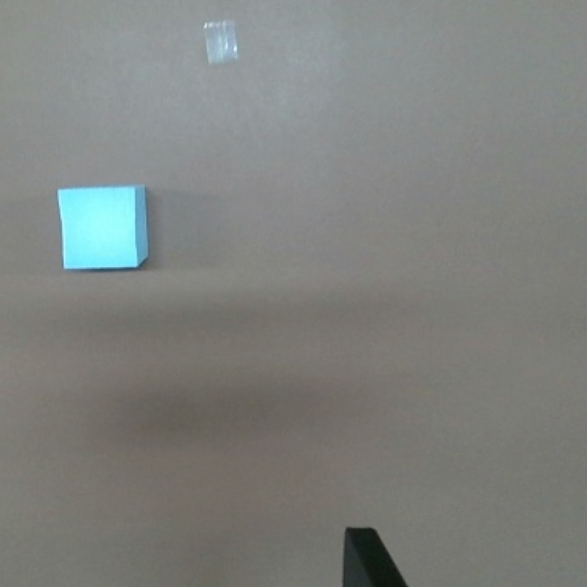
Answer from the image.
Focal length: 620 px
Prompt: What's the blue cube's width?
Response: ~0.068m

